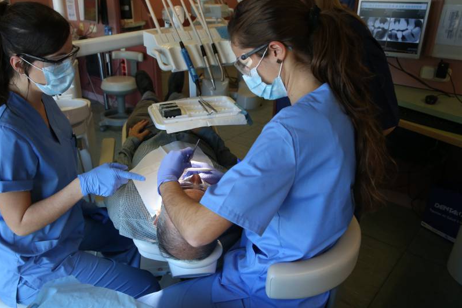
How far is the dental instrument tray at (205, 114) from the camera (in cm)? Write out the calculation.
Opposite edges: (151, 120), (244, 110)
Actual size ~ 32.2 cm
Apparent size = sqrt((244 - 151)**2 + (120 - 110)**2) = 94 px
Focal length ~ 370 px
Depth = focal length * actual size / apparent size = 370 * 32.2 / 94 = 126.7 cm
